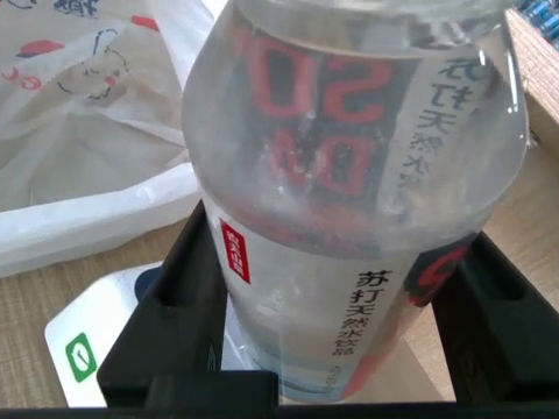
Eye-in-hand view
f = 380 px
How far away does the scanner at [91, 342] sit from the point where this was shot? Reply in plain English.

The distance between the lens and the scanner at [91, 342] is 16.5cm.

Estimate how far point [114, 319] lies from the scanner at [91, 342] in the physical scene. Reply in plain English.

The real-world distance between the scanner at [91, 342] and point [114, 319] is approximately 1.6cm.

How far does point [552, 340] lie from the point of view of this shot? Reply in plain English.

The z-distance from the camera to point [552, 340] is 7.1cm.

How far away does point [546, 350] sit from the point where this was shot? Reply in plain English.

Along the camera's viewing axis, point [546, 350] is 6.9cm out.

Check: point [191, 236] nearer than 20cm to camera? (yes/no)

Yes.

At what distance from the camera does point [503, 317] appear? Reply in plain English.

The camera is separated from point [503, 317] by 7.6cm.

